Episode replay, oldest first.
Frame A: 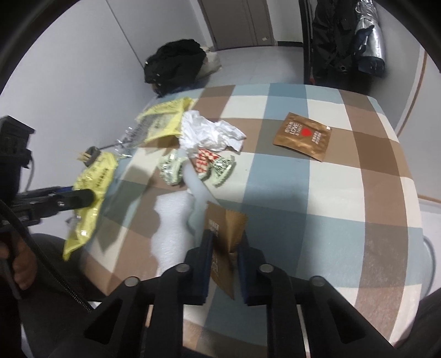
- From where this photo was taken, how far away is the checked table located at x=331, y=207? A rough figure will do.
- 137 millimetres
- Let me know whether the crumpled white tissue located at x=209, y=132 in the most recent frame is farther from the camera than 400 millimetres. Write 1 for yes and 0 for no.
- 0
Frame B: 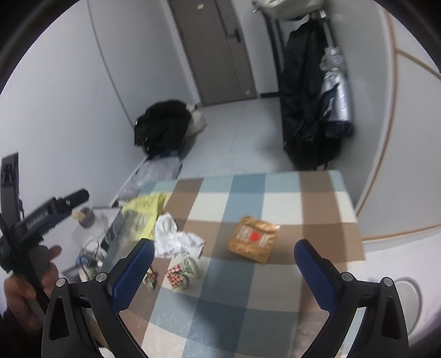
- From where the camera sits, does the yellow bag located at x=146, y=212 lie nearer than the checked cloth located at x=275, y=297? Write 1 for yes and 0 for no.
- 0
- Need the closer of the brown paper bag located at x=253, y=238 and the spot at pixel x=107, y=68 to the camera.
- the brown paper bag located at x=253, y=238
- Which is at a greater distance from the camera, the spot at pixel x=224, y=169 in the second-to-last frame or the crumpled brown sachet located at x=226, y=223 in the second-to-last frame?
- the spot at pixel x=224, y=169 in the second-to-last frame
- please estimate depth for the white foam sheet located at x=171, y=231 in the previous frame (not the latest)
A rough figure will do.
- 144 millimetres
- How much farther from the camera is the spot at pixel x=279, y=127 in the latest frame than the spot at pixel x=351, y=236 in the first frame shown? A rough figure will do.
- 1212 millimetres
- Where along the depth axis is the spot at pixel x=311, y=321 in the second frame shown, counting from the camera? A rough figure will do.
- 132 millimetres
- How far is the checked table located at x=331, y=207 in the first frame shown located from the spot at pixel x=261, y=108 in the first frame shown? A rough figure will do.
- 168 millimetres
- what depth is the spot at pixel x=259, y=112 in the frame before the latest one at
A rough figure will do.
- 220 millimetres
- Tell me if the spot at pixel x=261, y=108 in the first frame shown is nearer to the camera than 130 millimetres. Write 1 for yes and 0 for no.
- 0
